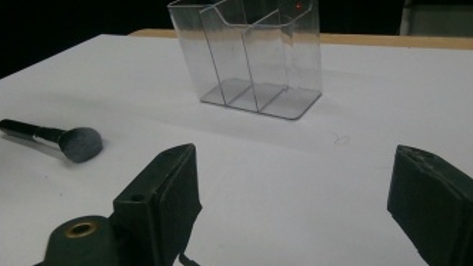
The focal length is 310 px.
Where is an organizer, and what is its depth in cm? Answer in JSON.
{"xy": [246, 27], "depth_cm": 24.8}
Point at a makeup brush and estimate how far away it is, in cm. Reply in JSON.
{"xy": [77, 140], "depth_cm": 28.0}
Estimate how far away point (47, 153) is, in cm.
30.8
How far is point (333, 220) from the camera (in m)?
0.19
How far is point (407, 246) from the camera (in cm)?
17.2
